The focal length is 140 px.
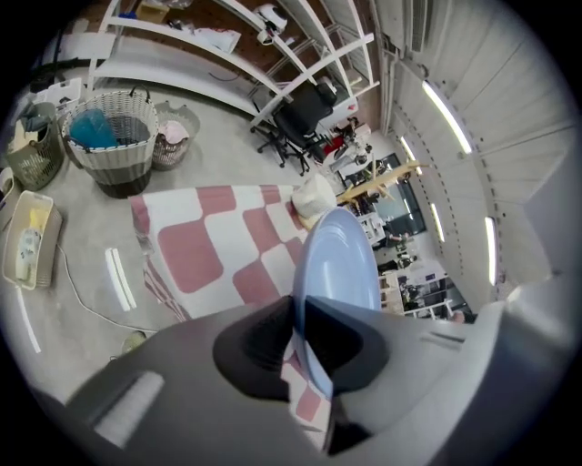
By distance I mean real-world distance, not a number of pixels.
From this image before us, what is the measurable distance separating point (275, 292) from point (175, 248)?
169 millimetres

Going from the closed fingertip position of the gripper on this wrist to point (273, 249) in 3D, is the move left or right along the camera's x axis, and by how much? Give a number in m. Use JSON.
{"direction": "left", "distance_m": 0.048}

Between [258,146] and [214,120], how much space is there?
61.4cm

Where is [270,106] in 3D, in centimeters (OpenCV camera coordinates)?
(-31.2, -164.2, 141.7)

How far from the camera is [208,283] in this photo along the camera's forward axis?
148 mm

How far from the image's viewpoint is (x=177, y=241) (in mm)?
134

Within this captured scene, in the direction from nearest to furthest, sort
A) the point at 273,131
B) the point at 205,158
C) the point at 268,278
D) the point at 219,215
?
the point at 219,215
the point at 268,278
the point at 205,158
the point at 273,131

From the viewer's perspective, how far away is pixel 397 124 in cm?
304.8

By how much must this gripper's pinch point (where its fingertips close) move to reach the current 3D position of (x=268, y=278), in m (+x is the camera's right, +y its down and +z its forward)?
(-0.052, 0.028, 0.118)

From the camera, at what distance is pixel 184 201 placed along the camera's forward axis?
0.499ft

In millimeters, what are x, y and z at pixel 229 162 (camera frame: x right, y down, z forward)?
(-595, -636, 1113)

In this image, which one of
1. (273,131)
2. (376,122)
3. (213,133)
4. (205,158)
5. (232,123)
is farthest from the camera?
(376,122)

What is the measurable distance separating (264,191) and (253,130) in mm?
1790

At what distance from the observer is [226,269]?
6.86 inches

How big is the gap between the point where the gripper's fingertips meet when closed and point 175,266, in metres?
0.143

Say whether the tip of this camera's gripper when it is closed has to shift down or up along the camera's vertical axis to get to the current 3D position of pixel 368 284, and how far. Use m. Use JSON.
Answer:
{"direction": "down", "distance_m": 0.031}

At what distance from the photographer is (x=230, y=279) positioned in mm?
173

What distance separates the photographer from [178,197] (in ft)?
0.483

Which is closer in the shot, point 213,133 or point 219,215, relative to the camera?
point 219,215

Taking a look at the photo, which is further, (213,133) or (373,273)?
(213,133)

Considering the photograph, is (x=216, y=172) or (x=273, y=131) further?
(x=273, y=131)

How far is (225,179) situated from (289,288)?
1.102 metres

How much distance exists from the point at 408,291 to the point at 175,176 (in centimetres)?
393.2

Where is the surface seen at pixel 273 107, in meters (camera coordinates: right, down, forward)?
(-0.278, -1.645, 1.440)

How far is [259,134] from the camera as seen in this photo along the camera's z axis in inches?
65.20

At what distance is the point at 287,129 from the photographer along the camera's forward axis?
1.301 meters

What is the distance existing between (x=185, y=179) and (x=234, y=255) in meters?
0.946
